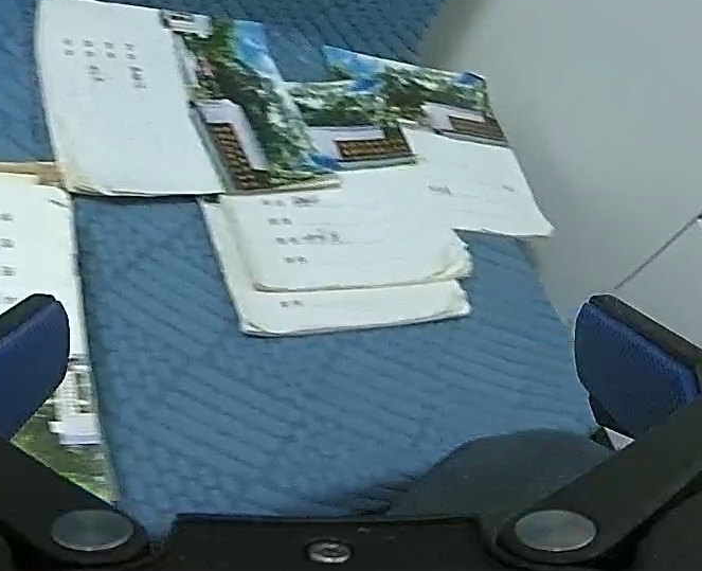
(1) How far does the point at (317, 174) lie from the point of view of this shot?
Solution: Approximately 57.3 centimeters
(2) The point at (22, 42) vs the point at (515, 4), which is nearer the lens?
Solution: The point at (22, 42)
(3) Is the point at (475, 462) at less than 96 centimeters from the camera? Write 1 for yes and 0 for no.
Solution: 1
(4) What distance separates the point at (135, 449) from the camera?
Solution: Approximately 39.7 centimeters
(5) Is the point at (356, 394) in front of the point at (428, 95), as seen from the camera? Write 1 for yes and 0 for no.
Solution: 1
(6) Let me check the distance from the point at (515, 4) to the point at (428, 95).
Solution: Approximately 13.5 centimeters
